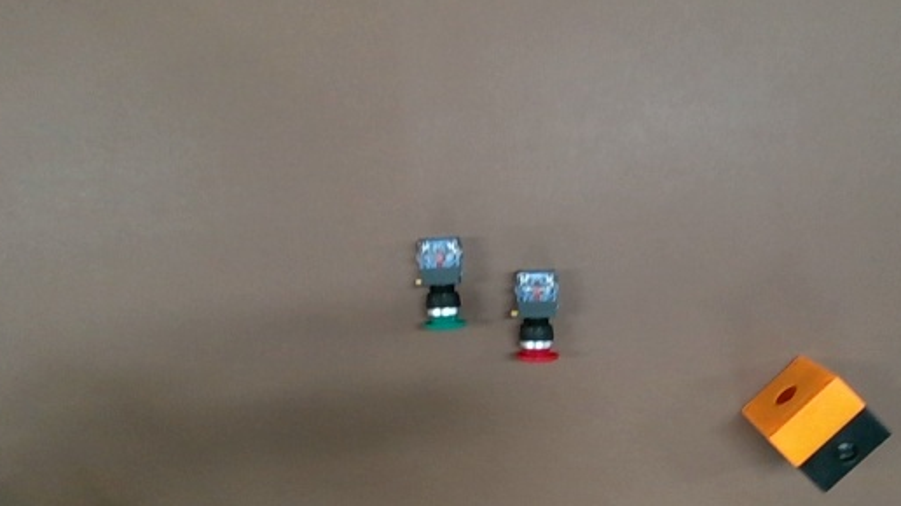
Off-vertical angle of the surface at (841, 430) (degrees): 84°
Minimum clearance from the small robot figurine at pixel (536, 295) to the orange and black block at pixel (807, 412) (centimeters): 16.3 cm
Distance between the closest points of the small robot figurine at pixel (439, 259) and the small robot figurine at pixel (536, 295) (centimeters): 4.3 cm
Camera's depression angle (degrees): 81°
